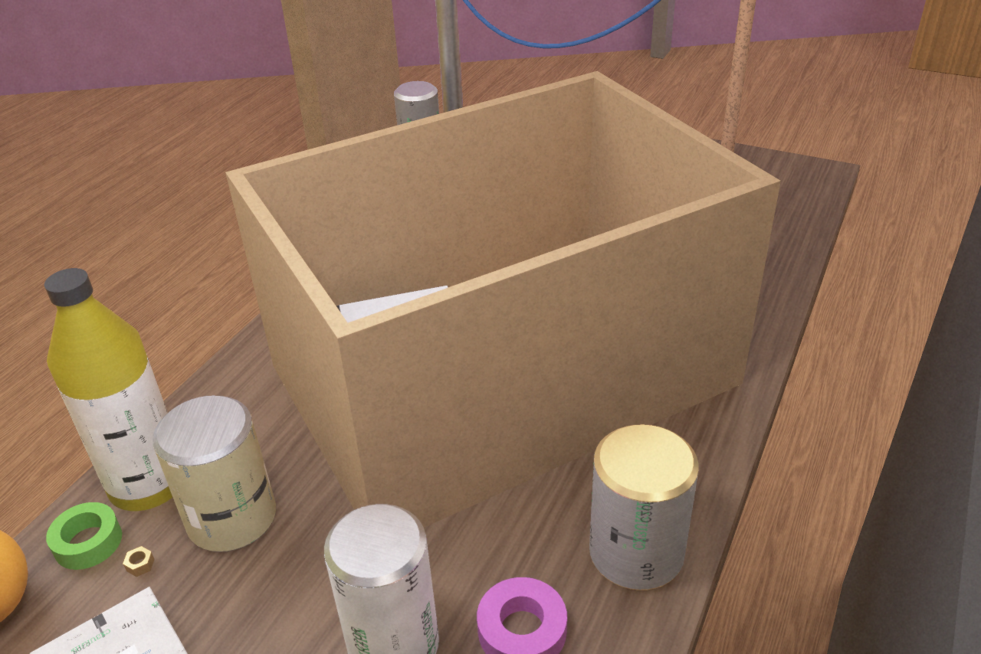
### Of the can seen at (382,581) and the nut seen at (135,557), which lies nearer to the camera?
can

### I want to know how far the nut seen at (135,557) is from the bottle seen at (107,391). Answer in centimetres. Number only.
14.1

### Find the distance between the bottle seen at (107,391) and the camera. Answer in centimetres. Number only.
68.5

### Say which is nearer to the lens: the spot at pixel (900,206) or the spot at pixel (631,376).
spot at pixel (631,376)

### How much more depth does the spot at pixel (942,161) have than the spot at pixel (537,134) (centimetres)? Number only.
195.7

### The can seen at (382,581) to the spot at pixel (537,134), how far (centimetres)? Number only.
49.7

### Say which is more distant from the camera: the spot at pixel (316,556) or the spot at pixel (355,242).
spot at pixel (355,242)

